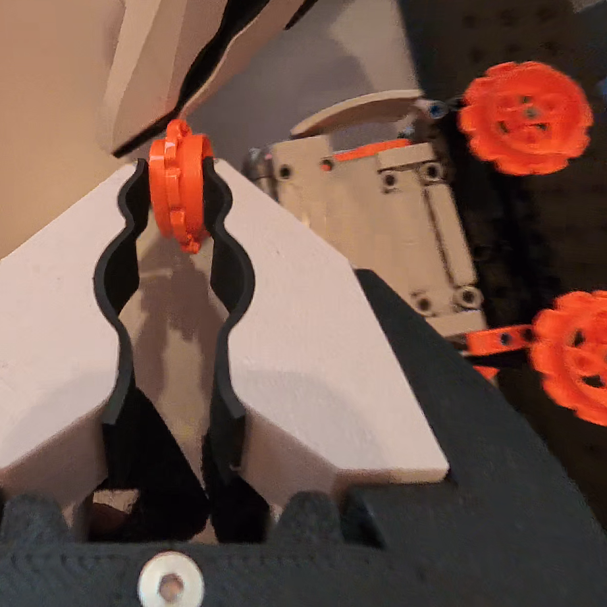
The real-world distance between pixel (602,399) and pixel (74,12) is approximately 295 millimeters.
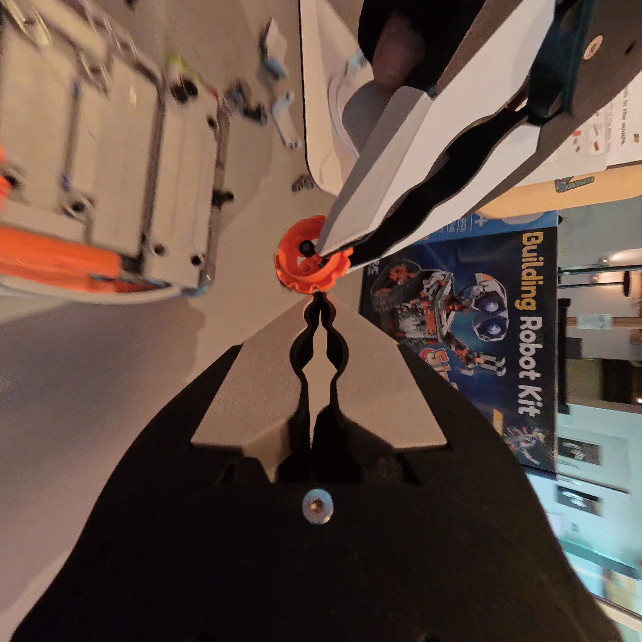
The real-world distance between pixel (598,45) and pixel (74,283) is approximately 201 millimeters.
